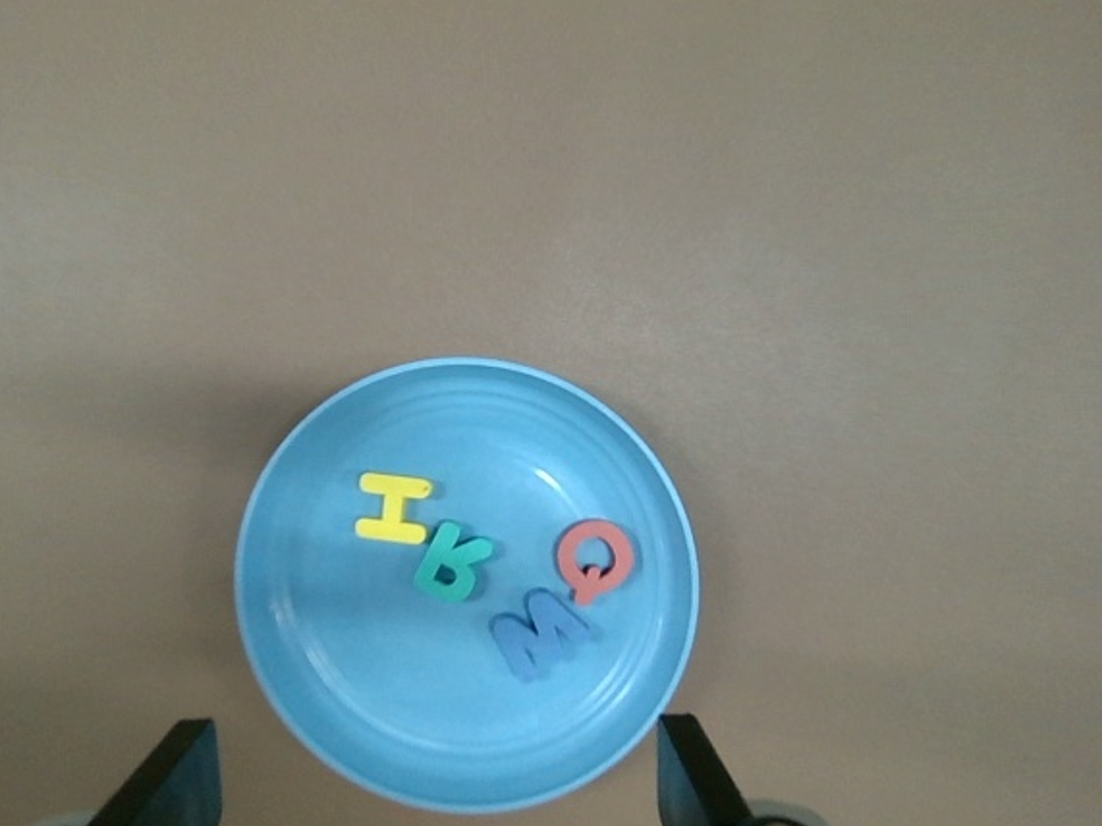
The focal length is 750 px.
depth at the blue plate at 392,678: 33.8 centimeters
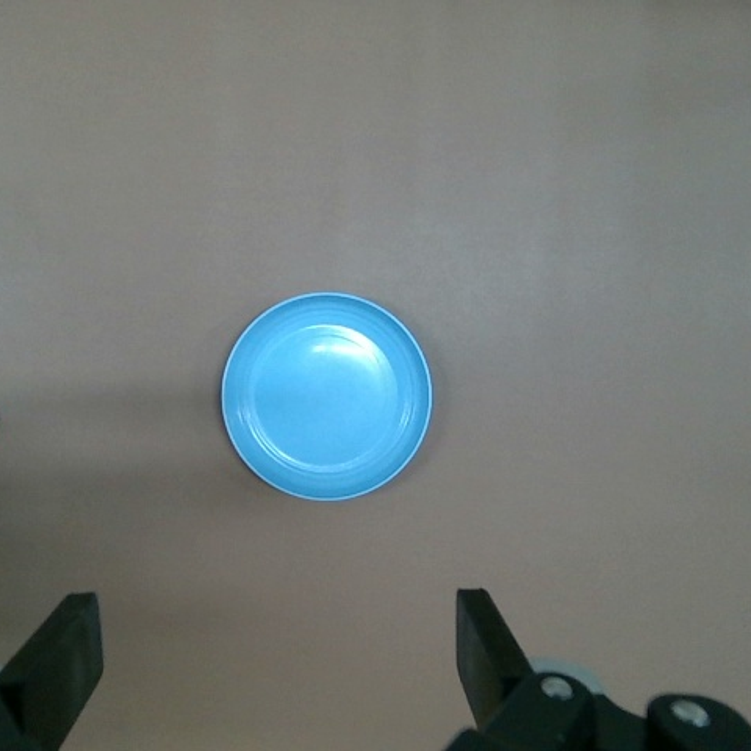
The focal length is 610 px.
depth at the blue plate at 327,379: 58.6 centimeters
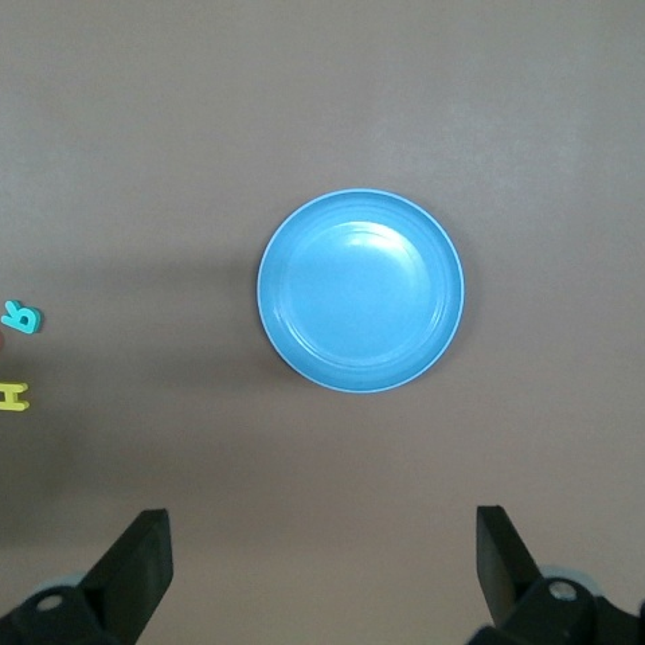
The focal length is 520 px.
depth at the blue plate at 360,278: 51.2 centimeters
